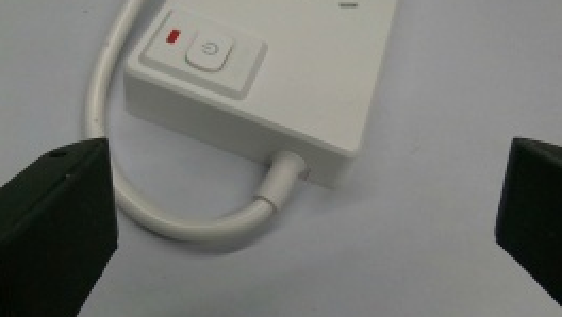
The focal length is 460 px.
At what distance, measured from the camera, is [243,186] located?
16.9 centimetres

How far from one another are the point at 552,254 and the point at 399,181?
0.317ft

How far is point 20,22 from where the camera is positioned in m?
0.18

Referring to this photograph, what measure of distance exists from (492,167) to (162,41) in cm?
14.2

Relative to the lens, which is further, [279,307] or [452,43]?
[452,43]

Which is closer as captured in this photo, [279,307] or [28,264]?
[28,264]

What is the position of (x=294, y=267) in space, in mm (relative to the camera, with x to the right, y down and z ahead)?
(5, 37, 158)

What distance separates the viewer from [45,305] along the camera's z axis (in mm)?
73

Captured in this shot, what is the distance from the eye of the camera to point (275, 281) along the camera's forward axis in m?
0.15

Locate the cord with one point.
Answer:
(145,211)

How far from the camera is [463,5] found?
24.2cm

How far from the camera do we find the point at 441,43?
224 millimetres

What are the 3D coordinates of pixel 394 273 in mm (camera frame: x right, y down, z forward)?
(40, 41, 164)

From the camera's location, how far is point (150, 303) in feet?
0.47

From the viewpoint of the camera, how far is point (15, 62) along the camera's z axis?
176mm

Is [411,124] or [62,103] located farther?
[411,124]

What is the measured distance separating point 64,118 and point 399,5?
165 mm

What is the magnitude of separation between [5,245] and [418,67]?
0.621 ft
